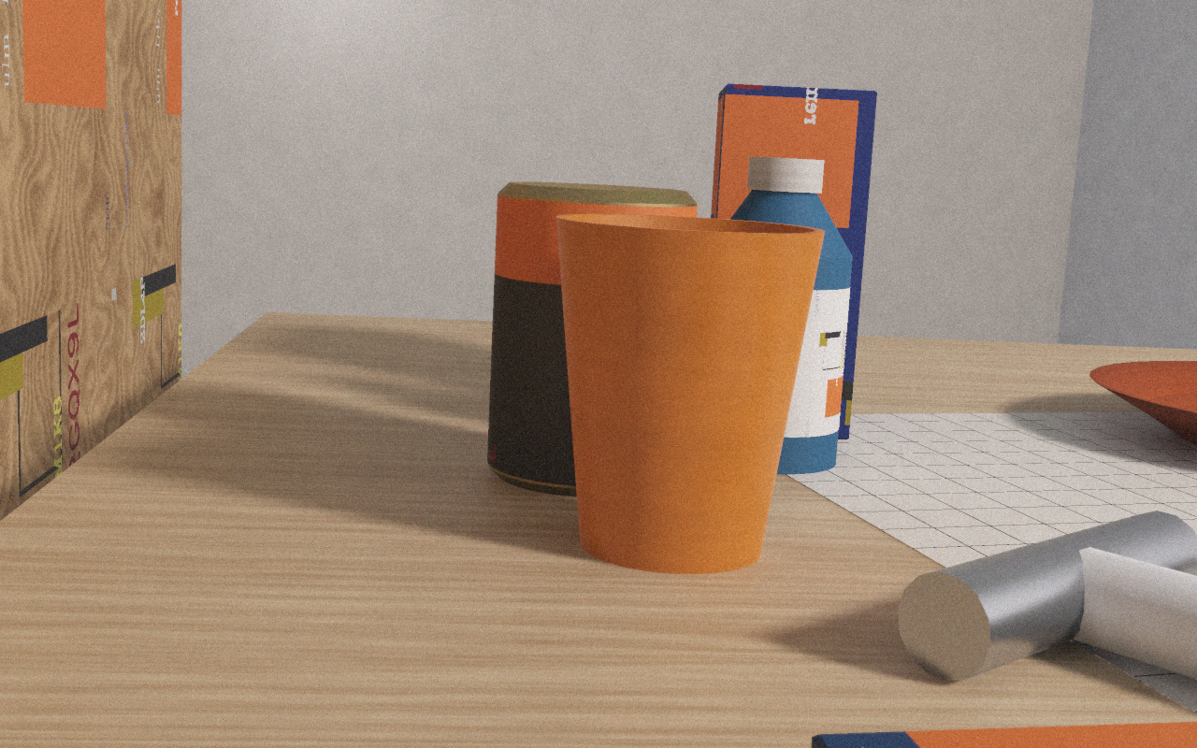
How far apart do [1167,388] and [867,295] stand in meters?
3.34

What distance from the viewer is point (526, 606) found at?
0.38 m

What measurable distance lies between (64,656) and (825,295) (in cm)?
31.9

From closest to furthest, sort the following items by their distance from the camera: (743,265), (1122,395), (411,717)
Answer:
1. (411,717)
2. (743,265)
3. (1122,395)

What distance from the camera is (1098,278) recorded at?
4.12 metres

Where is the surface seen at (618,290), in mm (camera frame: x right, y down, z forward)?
(6, -24, 396)

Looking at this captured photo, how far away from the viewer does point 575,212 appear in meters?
0.48

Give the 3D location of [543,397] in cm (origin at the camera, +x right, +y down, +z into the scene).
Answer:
(-1.9, 0.8, 49.1)

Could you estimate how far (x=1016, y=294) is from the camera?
420.7 cm

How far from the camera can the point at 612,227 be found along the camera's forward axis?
392 mm

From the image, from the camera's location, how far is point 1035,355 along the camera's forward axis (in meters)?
0.94

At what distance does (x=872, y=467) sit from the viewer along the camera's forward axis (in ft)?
1.87

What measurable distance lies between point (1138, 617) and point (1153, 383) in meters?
0.41

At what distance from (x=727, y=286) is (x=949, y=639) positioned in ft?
0.38

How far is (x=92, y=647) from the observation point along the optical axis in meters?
0.33

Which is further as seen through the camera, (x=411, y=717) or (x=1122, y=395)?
(x=1122, y=395)

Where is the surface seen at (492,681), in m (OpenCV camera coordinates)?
(-0.025, 0.072, 0.324)

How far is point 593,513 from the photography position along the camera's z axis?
42.2cm

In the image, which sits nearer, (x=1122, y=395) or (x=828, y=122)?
(x=828, y=122)

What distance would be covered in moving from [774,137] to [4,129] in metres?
0.33

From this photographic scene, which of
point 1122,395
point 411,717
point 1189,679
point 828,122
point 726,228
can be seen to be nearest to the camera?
point 411,717

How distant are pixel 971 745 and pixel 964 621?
107 millimetres

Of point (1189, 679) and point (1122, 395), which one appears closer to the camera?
point (1189, 679)
